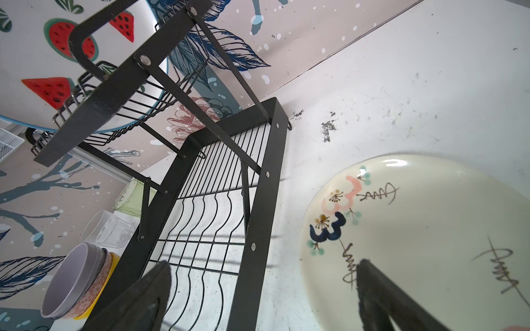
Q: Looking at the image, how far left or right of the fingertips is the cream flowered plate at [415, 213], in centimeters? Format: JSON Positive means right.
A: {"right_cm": 15.6}
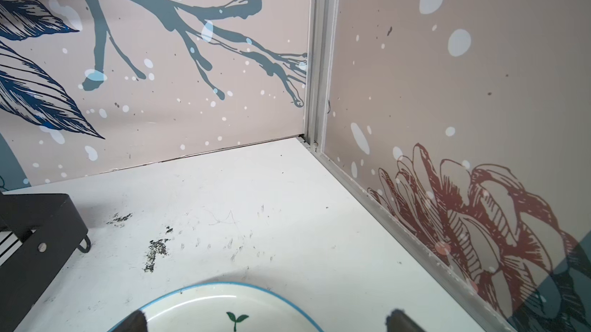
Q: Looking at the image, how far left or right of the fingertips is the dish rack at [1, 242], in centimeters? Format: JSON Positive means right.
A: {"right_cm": -30.4}
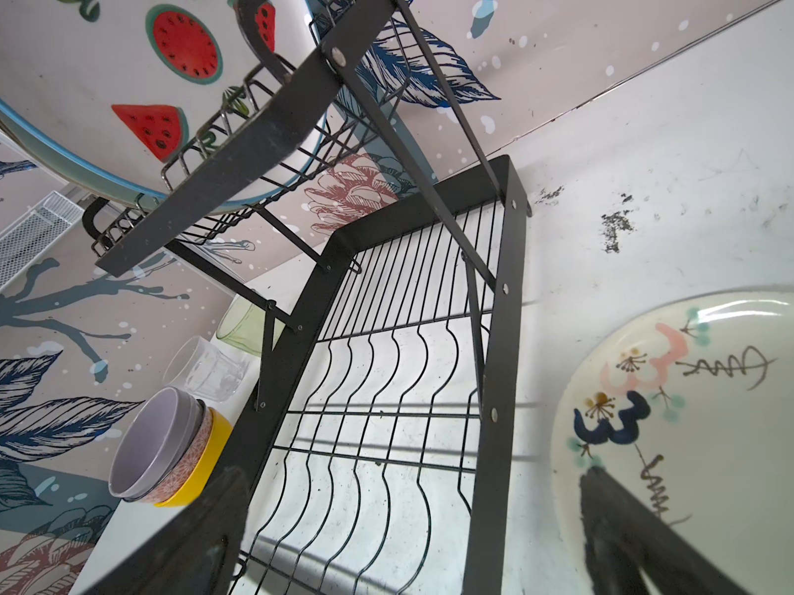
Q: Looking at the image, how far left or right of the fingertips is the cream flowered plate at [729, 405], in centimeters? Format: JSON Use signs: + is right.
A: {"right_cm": 17.8}
